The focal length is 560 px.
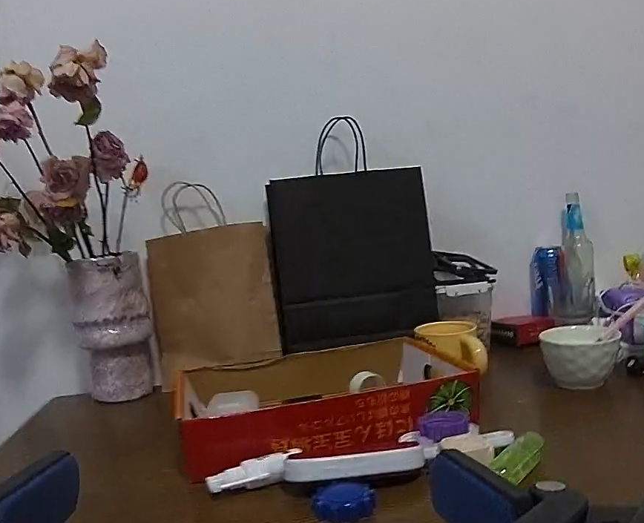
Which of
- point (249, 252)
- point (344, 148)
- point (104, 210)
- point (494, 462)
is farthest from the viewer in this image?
point (344, 148)

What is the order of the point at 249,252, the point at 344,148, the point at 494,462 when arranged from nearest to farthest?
1. the point at 494,462
2. the point at 249,252
3. the point at 344,148

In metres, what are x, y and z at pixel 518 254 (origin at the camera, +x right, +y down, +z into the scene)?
(0.390, -0.019, 1.050)

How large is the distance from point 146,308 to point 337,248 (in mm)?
328

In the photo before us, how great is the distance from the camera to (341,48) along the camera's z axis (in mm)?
981

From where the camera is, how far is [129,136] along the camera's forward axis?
36.78 inches

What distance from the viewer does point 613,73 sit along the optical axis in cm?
106.6

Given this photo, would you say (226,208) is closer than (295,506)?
No

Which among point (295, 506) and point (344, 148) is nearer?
point (295, 506)

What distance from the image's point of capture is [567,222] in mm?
1026

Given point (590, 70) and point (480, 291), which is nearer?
point (480, 291)

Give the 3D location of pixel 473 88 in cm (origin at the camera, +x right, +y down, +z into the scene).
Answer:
(29.9, -33.8, 102.0)

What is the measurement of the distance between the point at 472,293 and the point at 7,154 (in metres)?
0.87

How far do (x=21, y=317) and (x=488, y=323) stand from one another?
84.9 cm

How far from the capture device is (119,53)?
92.4 centimetres

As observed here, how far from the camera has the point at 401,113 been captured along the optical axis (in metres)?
1.00

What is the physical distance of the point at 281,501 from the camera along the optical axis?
0.47 meters

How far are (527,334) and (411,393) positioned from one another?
18.04 inches

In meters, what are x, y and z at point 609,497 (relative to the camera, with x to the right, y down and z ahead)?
(0.252, 0.191, 0.396)

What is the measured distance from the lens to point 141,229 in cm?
94.4

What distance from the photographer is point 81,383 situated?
0.94 metres

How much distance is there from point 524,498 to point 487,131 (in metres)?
1.02

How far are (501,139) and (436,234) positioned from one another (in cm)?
23.5
